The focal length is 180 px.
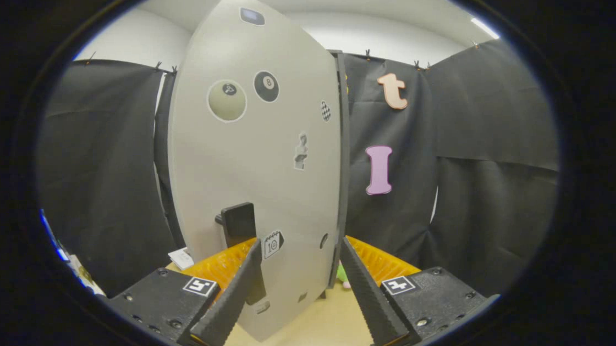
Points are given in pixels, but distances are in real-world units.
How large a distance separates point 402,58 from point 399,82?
28.3cm

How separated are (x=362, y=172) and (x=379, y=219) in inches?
13.34

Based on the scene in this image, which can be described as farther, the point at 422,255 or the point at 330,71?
the point at 422,255

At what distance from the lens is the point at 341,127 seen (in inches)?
15.99

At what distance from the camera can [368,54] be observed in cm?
82.6

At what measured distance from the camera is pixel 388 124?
0.882 meters

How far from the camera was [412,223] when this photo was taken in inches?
36.77

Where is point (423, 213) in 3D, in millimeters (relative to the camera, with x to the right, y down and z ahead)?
(739, 293, 917)

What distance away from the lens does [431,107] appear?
83.5 centimetres

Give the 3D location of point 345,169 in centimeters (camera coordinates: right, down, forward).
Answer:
(9.1, -1.0, 42.8)

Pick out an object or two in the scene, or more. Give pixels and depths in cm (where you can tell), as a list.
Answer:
- small white tag (180, 257): 55.1 cm
- shoe cabinet door (258, 164)

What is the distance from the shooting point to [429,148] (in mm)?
870

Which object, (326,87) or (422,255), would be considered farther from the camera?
(422,255)

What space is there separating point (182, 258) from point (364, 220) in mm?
980

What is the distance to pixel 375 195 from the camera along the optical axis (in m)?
0.935

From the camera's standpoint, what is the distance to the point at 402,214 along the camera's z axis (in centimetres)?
93.6

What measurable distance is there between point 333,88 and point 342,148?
0.546 feet
